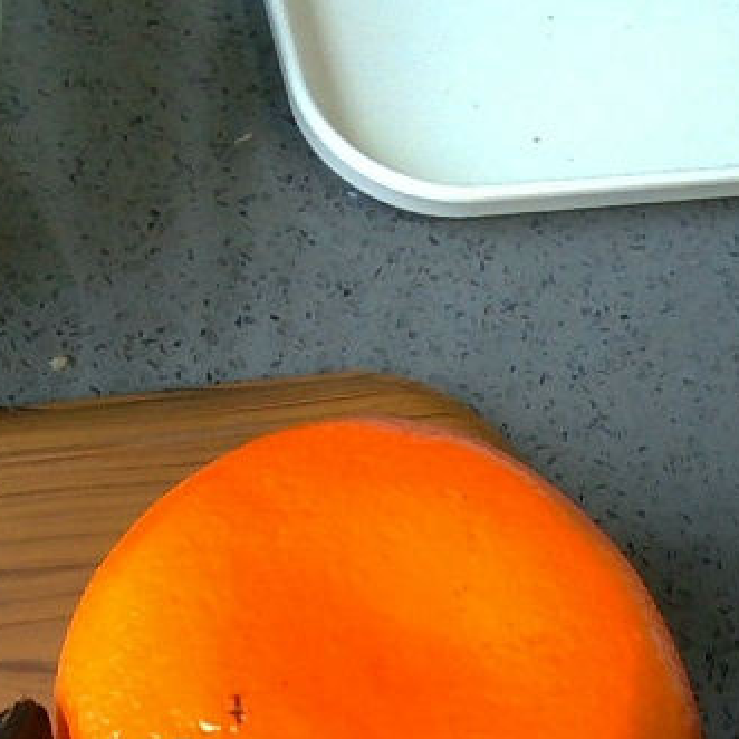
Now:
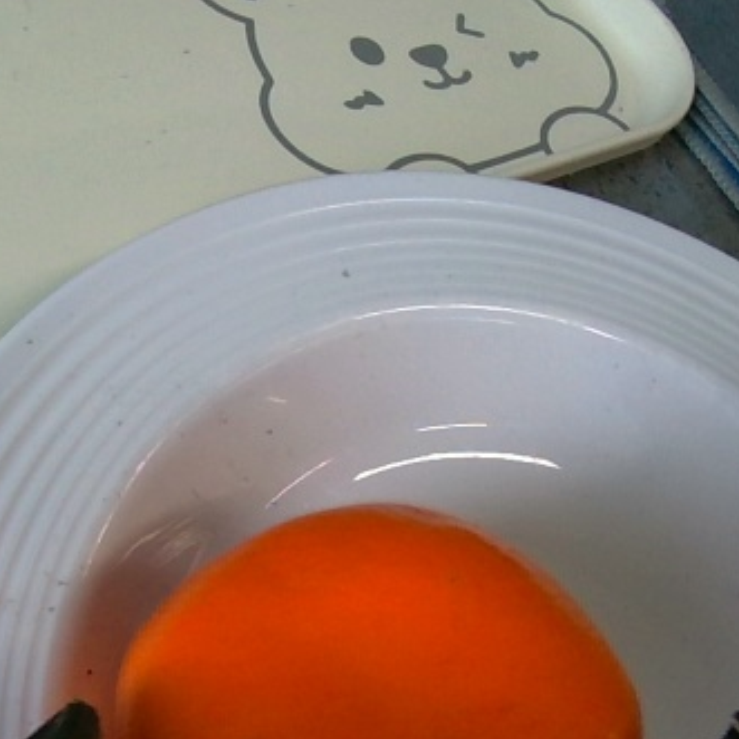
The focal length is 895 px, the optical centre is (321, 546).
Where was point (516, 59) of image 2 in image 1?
out of view
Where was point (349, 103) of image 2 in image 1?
out of view
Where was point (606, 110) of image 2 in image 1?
out of view
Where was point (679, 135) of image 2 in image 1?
out of view
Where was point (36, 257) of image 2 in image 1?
out of view
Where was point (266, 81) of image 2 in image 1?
out of view
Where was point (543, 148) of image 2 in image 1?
out of view
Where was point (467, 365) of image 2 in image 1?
out of view
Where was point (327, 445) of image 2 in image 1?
out of view
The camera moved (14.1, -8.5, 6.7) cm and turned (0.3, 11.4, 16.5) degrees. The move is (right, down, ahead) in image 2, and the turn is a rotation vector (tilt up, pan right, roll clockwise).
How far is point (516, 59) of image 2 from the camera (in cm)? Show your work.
Match in image 1: out of view, so can't triangulate
Estimated depth ≈ 24.6 cm
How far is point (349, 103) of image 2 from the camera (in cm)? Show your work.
Match in image 1: out of view, so can't triangulate
Estimated depth ≈ 22.5 cm
